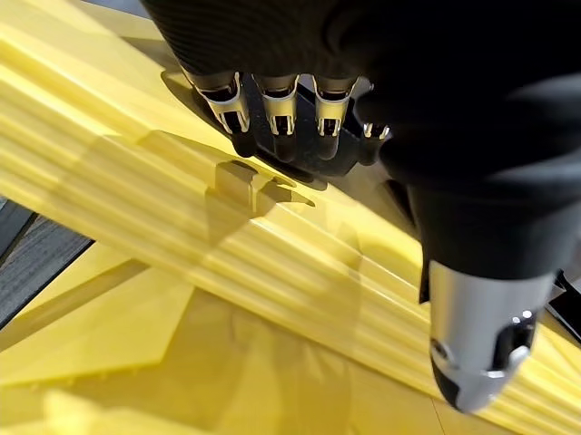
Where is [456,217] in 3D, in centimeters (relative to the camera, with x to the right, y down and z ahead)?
(3.2, -0.3, 5.8)

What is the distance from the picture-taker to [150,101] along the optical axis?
144 mm

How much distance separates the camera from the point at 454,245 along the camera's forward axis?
0.061 meters

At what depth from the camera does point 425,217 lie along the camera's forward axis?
6.4cm

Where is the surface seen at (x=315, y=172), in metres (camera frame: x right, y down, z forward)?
(0.015, -0.049, 0.230)

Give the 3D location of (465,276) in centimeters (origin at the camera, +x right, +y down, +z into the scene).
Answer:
(3.8, 1.0, 6.4)

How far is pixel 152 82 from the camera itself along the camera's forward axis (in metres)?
0.167

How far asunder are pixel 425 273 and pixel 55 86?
14.7cm

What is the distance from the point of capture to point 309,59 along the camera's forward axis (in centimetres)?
7.0

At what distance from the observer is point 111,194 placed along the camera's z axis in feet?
0.395

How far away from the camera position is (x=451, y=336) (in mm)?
73

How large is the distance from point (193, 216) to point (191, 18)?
77 millimetres

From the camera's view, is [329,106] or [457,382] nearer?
[457,382]

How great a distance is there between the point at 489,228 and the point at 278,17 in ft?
0.202

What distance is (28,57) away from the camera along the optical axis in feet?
0.341

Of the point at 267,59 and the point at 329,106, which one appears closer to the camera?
the point at 267,59

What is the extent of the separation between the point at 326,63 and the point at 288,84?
64 mm

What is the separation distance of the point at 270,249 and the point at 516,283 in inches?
3.82

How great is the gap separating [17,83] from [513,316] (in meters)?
0.169

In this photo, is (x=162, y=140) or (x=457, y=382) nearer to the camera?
(x=457, y=382)

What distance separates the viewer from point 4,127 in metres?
0.104
